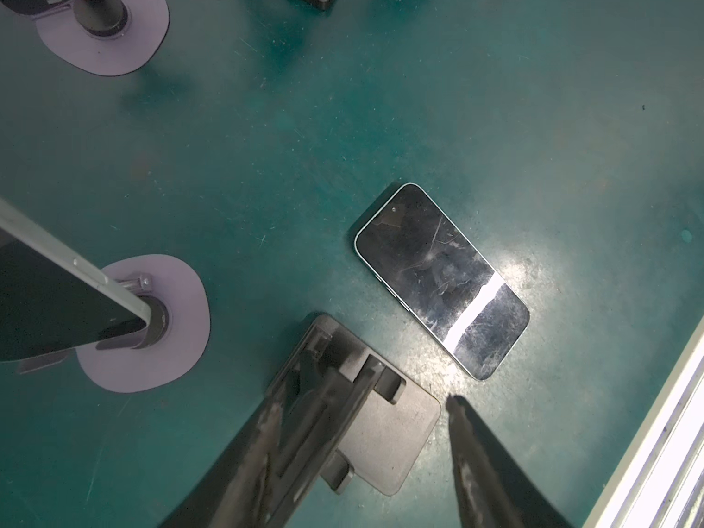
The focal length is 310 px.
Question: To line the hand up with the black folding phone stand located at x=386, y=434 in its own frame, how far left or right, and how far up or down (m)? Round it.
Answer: right: 0.02 metres; down: 0.13 metres

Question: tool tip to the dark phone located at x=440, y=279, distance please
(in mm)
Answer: 163 millimetres

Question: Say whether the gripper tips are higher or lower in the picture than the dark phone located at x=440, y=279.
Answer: lower

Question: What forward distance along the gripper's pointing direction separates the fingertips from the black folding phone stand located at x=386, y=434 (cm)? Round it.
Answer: 8 centimetres

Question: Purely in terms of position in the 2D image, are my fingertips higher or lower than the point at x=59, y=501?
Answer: higher

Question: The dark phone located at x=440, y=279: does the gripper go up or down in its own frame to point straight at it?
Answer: down

